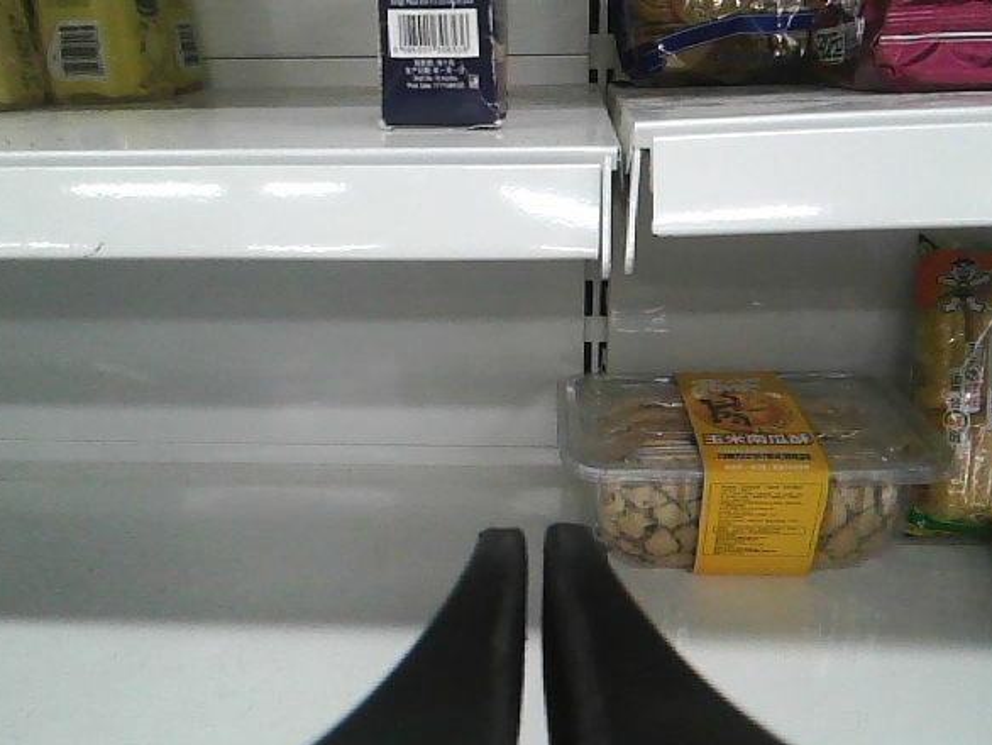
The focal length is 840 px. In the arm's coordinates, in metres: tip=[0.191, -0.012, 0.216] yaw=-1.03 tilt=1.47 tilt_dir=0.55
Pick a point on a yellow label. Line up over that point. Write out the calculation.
Yellow label: pixel (764, 461)
Going straight down, the gripper lands at: (533, 585)
Gap right in the picture ≈ 0.135 m
Gap up in the picture ≈ 0.326 m
Picture right, in the arm's axes = (cos(yaw), sin(yaw)) = (cos(-1.03), sin(-1.03)) = (0.515, -0.857)
Picture up, in the arm's axes = (-sin(yaw), cos(yaw)) = (0.857, 0.515)
Move = gap right × picture right + gap up × picture up = 0.135 × (0.515, -0.857) + 0.326 × (0.857, 0.515) = (0.349, 0.052) m
New position = tip + move = (0.191, -0.012) + (0.349, 0.052) = (0.540, 0.040) m
Distance to move = √(0.349² + 0.052²) = 0.353 m
Already lined up (within 0.02 m)? 0.353 ≥ 0.02, so no
